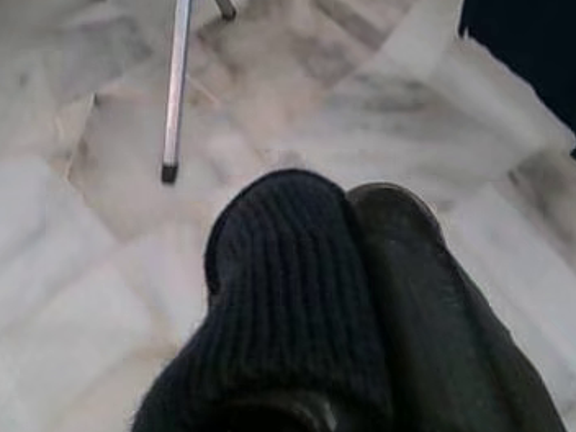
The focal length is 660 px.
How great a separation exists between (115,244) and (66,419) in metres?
0.258

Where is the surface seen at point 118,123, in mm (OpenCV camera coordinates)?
(-293, -160, 1111)

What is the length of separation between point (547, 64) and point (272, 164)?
1.439ft

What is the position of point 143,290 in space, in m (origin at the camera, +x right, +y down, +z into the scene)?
(-0.205, 0.104, 0.926)

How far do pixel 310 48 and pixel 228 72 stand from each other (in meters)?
0.175

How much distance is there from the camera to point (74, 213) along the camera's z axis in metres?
0.992

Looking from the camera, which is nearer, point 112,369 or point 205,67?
point 112,369

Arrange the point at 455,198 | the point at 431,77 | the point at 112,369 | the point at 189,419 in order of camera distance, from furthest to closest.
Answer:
the point at 431,77 → the point at 455,198 → the point at 112,369 → the point at 189,419

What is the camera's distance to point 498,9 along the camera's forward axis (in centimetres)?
102.6

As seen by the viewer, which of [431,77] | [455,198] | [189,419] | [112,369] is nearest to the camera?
[189,419]

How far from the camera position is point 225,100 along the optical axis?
1.166 meters

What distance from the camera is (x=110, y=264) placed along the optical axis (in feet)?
3.103

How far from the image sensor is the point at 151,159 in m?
1.066

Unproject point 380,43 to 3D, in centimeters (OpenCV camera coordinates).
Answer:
(17.9, -34.0, 129.9)

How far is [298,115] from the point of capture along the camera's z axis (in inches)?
45.57

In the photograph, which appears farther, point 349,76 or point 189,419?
point 349,76

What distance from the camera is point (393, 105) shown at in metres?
1.191

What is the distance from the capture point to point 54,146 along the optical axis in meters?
1.066

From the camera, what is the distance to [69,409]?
2.694ft

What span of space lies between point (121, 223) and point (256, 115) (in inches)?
12.41

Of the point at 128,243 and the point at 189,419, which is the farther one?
the point at 128,243

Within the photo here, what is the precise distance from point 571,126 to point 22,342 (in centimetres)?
83.9

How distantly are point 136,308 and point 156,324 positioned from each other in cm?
3.8
